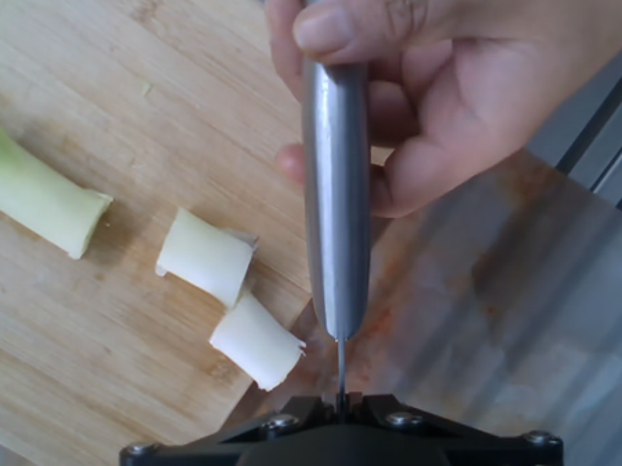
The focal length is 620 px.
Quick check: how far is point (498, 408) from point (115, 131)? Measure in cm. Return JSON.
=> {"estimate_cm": 24.1}
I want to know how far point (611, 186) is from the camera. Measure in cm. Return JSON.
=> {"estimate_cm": 32.1}
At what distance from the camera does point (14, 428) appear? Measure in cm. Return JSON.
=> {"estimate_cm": 30.3}
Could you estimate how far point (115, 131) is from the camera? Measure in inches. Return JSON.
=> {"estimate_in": 11.2}
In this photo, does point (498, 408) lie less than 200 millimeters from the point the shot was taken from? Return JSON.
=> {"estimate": false}
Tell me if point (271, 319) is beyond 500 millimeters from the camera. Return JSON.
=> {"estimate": false}
